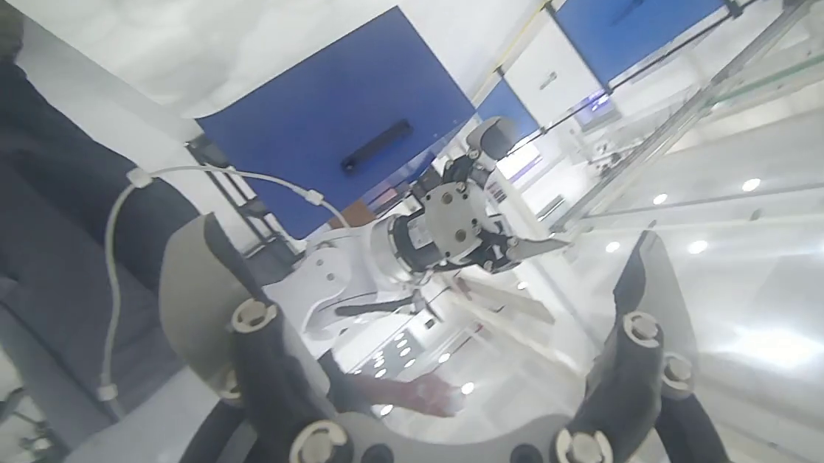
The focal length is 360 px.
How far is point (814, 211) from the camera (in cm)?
379.6
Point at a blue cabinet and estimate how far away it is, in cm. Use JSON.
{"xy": [331, 124], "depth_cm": 56.4}
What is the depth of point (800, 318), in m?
4.237
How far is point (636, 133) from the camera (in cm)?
610.0
